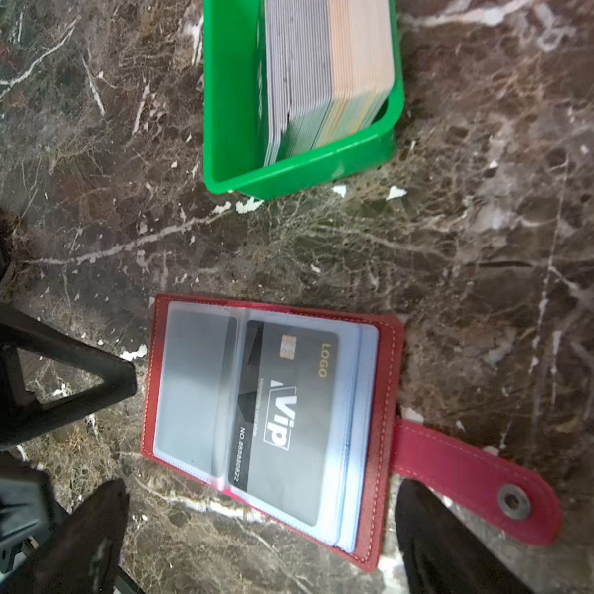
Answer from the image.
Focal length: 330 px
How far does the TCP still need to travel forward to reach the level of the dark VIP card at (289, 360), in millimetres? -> 78
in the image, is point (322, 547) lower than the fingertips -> yes
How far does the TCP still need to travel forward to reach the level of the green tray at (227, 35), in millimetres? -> 170
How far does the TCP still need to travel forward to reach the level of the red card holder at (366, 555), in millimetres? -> 22
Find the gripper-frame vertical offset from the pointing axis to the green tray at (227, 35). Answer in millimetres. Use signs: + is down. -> -132
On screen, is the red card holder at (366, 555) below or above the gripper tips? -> below
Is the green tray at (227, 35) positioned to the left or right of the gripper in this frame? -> left
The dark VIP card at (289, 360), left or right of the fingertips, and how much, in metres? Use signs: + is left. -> -0.018
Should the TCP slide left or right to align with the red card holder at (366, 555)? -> right
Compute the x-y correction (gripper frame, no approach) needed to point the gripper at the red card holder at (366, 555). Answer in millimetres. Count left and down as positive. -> (-48, 67)
